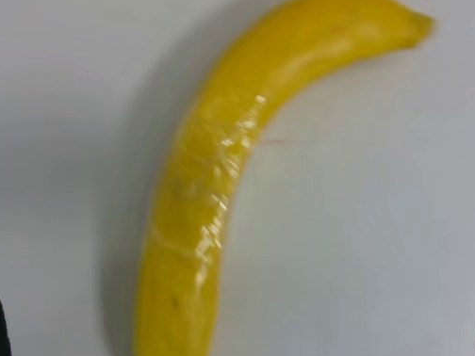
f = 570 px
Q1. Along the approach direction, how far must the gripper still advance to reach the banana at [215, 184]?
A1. 7.8 centimetres

